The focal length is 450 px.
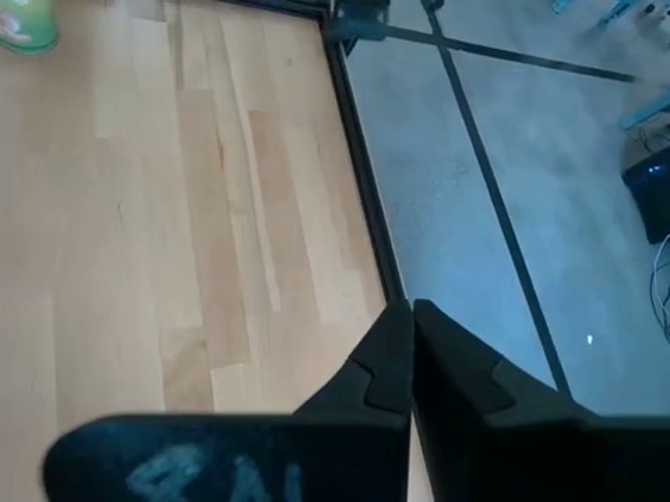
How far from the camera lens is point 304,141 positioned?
0.66 m

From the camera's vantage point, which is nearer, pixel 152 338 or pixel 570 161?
pixel 152 338

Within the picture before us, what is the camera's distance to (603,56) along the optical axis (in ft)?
9.70

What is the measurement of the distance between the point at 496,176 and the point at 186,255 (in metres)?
1.85

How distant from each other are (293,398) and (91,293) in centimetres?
24.4

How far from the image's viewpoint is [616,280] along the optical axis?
2196 millimetres

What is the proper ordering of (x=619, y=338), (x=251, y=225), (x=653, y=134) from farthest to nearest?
1. (x=653, y=134)
2. (x=619, y=338)
3. (x=251, y=225)

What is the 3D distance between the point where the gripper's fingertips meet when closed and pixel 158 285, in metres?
0.45

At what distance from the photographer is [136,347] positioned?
47.9cm

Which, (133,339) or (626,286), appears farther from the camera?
(626,286)

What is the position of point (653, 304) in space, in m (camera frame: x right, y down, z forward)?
(1.656, 0.279, 2.253)

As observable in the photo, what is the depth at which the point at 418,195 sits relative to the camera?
184.4cm

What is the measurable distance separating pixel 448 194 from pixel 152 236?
5.173 feet

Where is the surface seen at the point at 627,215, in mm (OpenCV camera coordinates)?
(1628, -198, 2427)

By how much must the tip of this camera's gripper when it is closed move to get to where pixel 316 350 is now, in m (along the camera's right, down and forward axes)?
(-0.038, 0.103, 0.447)

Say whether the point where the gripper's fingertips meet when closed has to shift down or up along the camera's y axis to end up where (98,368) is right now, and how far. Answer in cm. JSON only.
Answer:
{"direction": "down", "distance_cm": 9.9}

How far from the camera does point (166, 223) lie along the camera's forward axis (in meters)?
0.54

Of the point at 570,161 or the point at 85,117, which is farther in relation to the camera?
the point at 570,161

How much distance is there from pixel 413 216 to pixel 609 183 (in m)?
1.42

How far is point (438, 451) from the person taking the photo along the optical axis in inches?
2.91

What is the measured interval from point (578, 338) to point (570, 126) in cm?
125.4

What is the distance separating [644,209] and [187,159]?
270.7 centimetres

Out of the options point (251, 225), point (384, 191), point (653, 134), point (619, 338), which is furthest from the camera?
point (653, 134)

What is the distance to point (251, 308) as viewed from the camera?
1.779 ft

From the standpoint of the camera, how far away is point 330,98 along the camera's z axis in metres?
0.71

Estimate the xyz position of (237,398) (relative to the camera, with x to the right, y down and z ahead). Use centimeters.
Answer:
(-10.5, 16.1, 50.1)

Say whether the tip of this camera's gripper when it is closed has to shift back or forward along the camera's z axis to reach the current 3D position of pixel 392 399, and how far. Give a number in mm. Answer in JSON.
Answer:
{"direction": "back", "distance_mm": 44}
